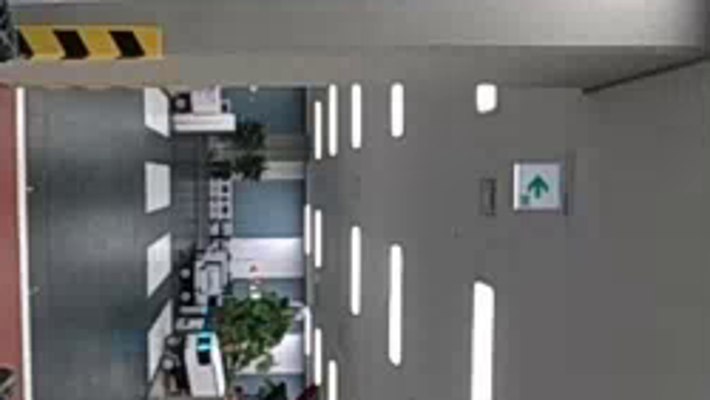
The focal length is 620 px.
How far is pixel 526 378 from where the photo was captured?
3687 mm

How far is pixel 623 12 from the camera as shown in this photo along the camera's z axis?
7.333 feet

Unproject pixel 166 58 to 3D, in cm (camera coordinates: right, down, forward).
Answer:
(-65.5, -49.3, 206.8)

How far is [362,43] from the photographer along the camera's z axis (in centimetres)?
208.9

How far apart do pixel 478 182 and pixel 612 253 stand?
1629 mm

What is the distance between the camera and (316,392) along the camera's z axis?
694.3 cm

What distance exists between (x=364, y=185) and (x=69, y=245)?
17.473 feet

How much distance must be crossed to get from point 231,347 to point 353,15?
7493mm

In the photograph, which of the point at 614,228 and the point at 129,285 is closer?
the point at 614,228

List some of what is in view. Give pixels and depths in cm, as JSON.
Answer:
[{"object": "green arrow sign", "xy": [535, 185], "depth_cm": 320.1}]

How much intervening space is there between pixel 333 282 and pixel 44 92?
7.647m

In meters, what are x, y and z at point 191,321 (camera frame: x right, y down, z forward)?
(-2.449, 1.830, 8.926)

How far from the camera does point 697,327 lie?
238.1 centimetres

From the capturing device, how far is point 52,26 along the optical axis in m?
1.911

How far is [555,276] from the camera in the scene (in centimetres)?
338.3

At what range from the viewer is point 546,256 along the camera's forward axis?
3.475 m

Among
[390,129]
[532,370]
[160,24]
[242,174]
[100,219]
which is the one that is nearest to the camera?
[160,24]

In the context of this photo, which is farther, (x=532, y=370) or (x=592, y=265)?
(x=532, y=370)
